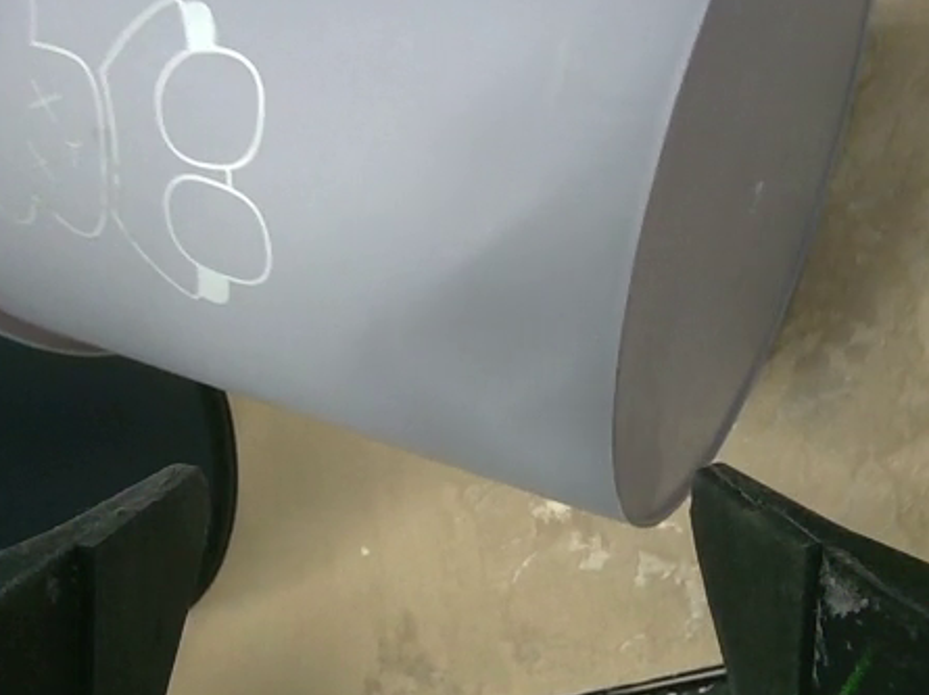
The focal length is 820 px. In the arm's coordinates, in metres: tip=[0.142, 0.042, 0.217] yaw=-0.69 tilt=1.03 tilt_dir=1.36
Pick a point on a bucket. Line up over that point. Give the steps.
Bucket: at (443, 170)
Spot straight below the gripper: (560, 461)
Gap right in the image: about -0.003 m
Gap up in the image: about 0.057 m
Image right, in the arm's axes = (cos(yaw), sin(yaw)) = (cos(-0.69), sin(-0.69)) = (0.771, -0.637)
Image up, in the arm's axes = (-sin(yaw), cos(yaw)) = (0.637, 0.771)
Move = gap right * image right + gap up * image up = -0.003 * (0.771, -0.637) + 0.057 * (0.637, 0.771) = (0.034, 0.046) m
Goal = tip + move = (0.142, 0.042) + (0.034, 0.046) = (0.176, 0.088) m
Distance to move = sqrt(0.034^2 + 0.046^2) = 0.057 m
Lined up before moving (within 0.02 m)? 0.057 >= 0.02, so no
